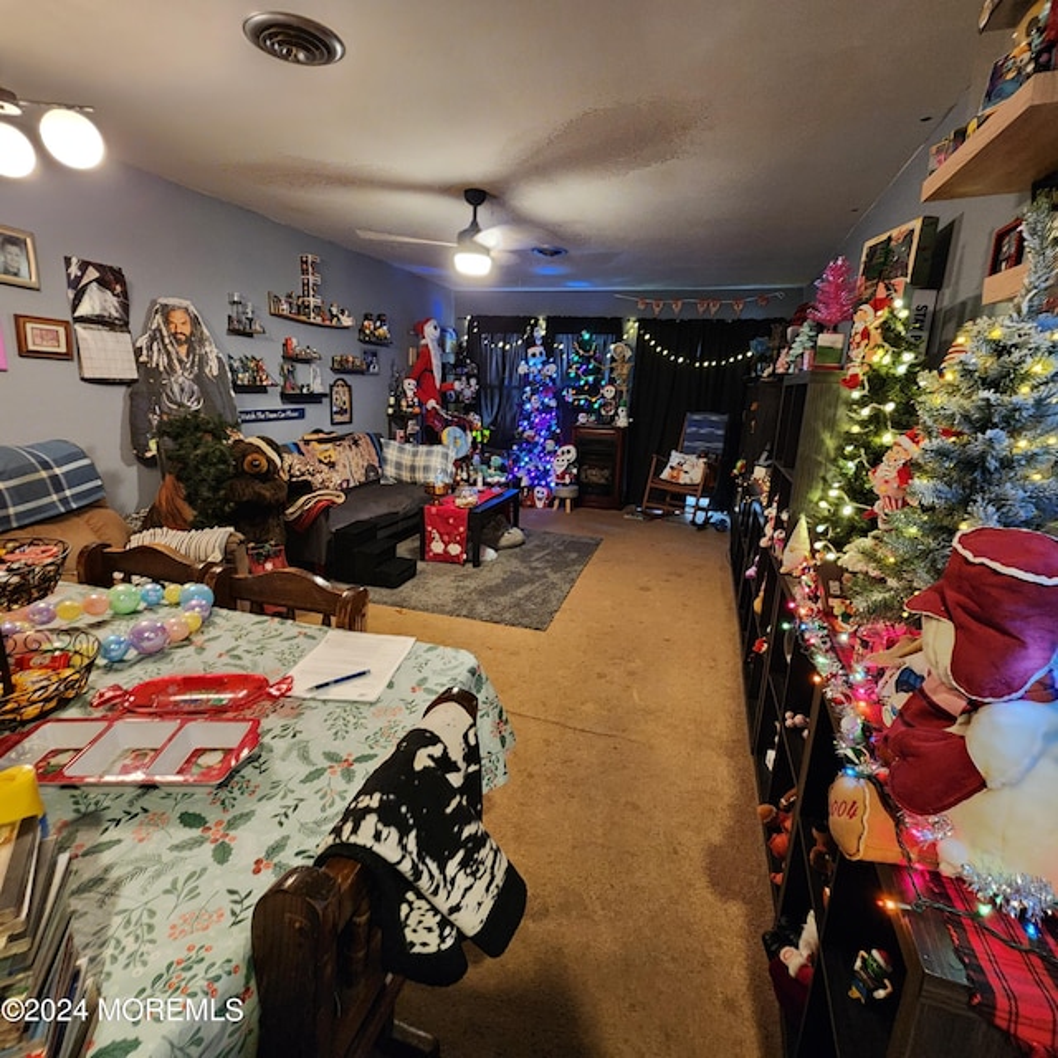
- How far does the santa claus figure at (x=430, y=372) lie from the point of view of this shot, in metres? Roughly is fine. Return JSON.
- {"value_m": 4.9}
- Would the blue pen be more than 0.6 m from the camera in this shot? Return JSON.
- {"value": true}
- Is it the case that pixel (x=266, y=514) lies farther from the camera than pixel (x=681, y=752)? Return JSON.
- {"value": true}
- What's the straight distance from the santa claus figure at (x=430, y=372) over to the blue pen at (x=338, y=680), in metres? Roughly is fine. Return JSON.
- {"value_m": 3.8}
